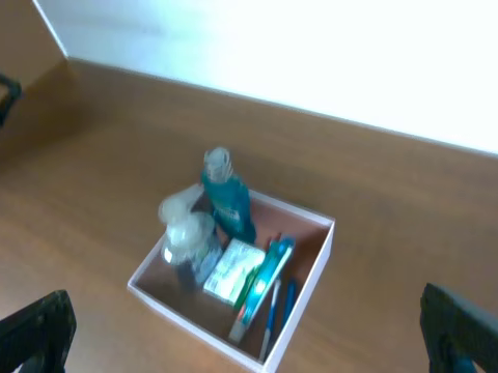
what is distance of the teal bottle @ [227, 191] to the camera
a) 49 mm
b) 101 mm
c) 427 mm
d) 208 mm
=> c)
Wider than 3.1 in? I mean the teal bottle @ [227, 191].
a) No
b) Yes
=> a)
